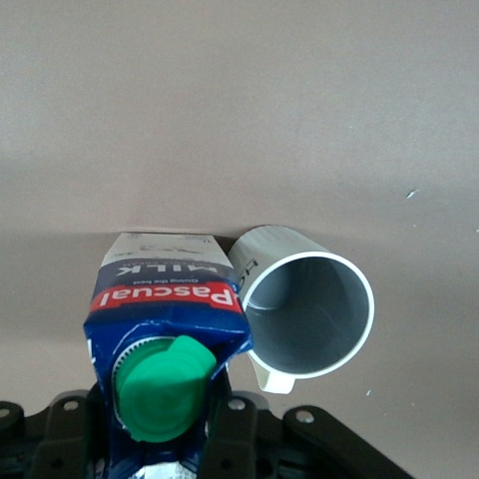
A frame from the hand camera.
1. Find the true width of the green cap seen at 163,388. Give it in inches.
1.2 inches
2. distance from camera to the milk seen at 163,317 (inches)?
5.2 inches
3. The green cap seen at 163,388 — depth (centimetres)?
12.2 centimetres
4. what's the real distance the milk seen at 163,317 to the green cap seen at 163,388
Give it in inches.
0.9 inches
